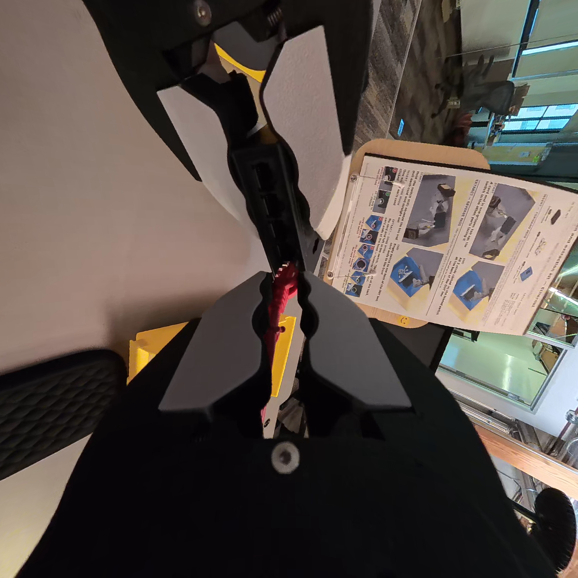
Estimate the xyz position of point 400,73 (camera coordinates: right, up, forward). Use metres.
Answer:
(1.119, 2.164, 2.433)

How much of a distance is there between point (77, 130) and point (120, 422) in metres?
0.324

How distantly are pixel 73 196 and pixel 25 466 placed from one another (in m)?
0.325

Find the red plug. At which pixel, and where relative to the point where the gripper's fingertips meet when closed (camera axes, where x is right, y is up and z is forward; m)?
(286, 278), offset (0.000, -0.001, -0.009)

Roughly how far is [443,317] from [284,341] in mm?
333

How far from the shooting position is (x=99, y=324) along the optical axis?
324 mm

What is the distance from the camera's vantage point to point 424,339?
0.955 m

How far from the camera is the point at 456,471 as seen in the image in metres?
0.051

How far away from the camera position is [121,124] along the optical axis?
0.902 feet

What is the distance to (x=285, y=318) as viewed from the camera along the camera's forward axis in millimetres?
516

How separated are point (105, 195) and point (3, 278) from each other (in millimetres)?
128

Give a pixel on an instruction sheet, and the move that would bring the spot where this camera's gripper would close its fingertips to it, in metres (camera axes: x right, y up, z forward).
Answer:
(438, 250), offset (0.286, 0.067, 0.317)

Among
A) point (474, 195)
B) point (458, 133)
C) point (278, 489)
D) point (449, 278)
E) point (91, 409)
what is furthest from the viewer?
point (458, 133)

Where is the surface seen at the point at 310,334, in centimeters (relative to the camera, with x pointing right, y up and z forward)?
(0.9, -1.9, 9.9)

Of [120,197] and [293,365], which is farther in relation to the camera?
[293,365]

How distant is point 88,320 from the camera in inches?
12.26

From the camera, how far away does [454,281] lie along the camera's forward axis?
0.472 m

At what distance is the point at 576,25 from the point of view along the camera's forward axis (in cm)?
308.4

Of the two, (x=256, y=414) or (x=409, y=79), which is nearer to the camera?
(x=256, y=414)

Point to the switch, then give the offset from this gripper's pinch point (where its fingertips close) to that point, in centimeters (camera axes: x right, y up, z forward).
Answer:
(275, 212), offset (-0.6, 3.3, -1.7)
